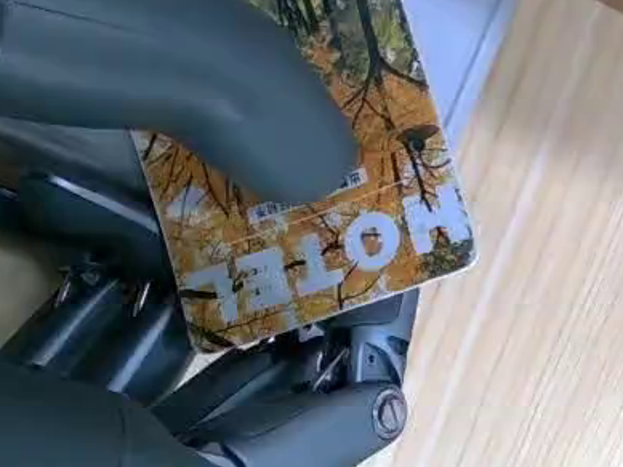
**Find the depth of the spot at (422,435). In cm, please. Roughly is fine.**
20 cm

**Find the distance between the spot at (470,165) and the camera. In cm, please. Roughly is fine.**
18 cm

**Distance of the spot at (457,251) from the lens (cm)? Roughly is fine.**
12 cm

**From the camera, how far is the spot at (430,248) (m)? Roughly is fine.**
0.12 m

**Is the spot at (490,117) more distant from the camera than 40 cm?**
no

